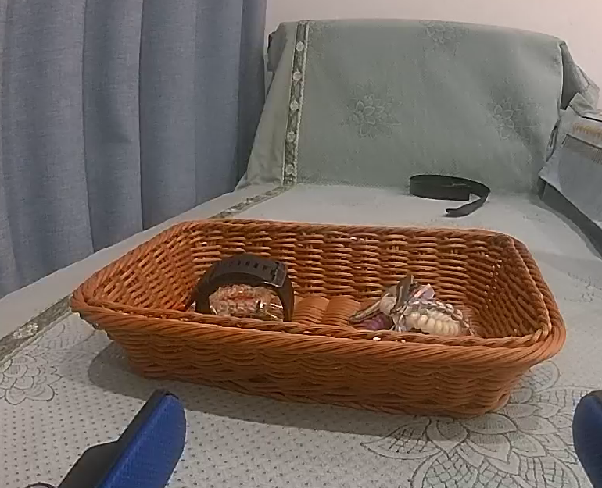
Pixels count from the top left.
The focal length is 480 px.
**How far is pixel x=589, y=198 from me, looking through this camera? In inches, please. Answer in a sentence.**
Seen from the camera, pixel x=589, y=198 lies at a depth of 30.4 in.

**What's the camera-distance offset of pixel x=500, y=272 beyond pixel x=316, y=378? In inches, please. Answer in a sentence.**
Relative to the camera, pixel x=500, y=272 is deeper than pixel x=316, y=378 by 3.4 in.

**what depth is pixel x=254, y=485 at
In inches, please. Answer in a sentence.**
Measured from the camera, pixel x=254, y=485 is 8.2 in away.

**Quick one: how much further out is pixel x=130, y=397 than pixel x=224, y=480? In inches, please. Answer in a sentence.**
The range offset of pixel x=130, y=397 beyond pixel x=224, y=480 is 2.8 in.

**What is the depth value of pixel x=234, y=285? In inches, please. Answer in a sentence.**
The z-distance from the camera to pixel x=234, y=285 is 10.9 in.

